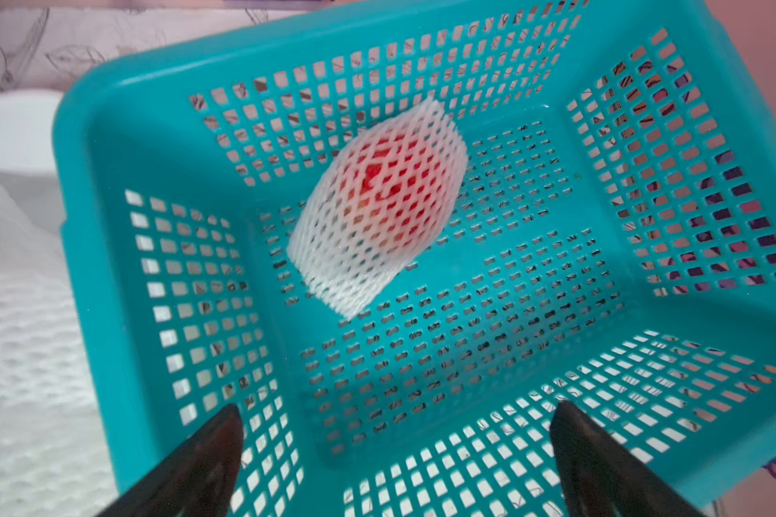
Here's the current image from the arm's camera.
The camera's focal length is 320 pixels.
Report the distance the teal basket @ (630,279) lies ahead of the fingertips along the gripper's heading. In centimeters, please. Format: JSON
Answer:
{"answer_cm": 16.1}
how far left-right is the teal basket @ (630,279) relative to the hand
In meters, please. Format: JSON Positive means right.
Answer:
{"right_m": 0.192}
